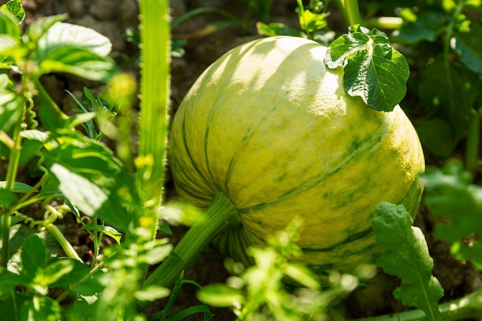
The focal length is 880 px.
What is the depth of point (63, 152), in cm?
63.8
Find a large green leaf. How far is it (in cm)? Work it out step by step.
Location: (92, 179)
Opposite edges: (58, 139), (132, 219)
Apparent size = √((132 - 58)² + (219 - 139)²) = 109 px
True size ≈ 7.7 cm
Distance = focal length × true size / apparent size = 880 × 7.7 / 109 = 62.2 cm
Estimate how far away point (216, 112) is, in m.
0.851
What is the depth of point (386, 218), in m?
0.778
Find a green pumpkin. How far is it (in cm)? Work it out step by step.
Location: (292, 154)
Opposite edges: (188, 94), (414, 214)
Apparent size = √((414 - 188)² + (214 - 94)²) = 256 px
True size ≈ 24.2 cm
Distance = focal length × true size / apparent size = 880 × 24.2 / 256 = 83.2 cm
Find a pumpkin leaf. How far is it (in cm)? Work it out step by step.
Location: (369, 67)
Opposite edges: (342, 35), (399, 101)
Apparent size = √((399 - 342)² + (101 - 35)²) = 87 px
True size ≈ 8.2 cm
Distance = focal length × true size / apparent size = 880 × 8.2 / 87 = 82.9 cm
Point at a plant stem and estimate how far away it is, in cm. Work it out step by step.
Location: (195, 242)
Opposite edges: (139, 305), (230, 201)
Apparent size = √((230 - 139)² + (305 - 201)²) = 138 px
True size ≈ 13.2 cm
Distance = focal length × true size / apparent size = 880 × 13.2 / 138 = 84.2 cm
